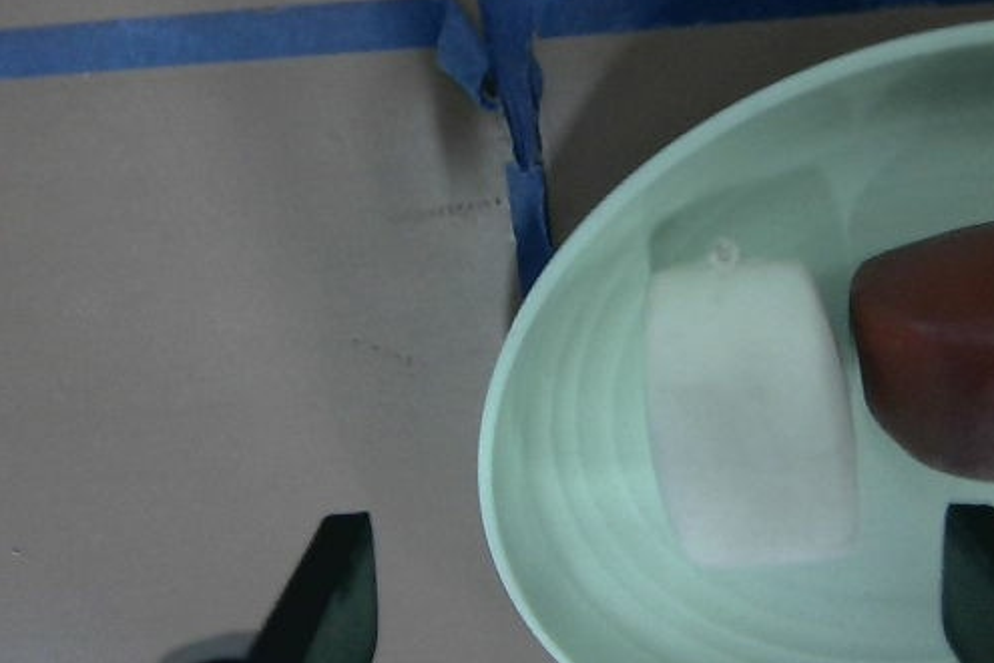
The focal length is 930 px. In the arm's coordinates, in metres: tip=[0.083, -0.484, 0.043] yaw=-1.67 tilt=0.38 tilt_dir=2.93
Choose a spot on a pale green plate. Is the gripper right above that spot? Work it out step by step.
Pale green plate: at (910, 137)
Spot straight below the gripper: (649, 475)
Gap right in the image: about 0.049 m
Gap up in the image: about 0.054 m
Image right, in the arm's axes = (cos(yaw), sin(yaw)) = (cos(-1.67), sin(-1.67)) = (-0.099, -0.995)
Image up, in the arm's axes = (-sin(yaw), cos(yaw)) = (0.995, -0.099)
Move = gap right * image right + gap up * image up = 0.049 * (-0.099, -0.995) + 0.054 * (0.995, -0.099) = (0.049, -0.054) m
Target = tip + move = (0.083, -0.484) + (0.049, -0.054) = (0.132, -0.538) m
Distance to move = sqrt(0.049^2 + (-0.054)^2) = 0.073 m
Lined up (within 0.02 m)? 0.073 >= 0.02, so no
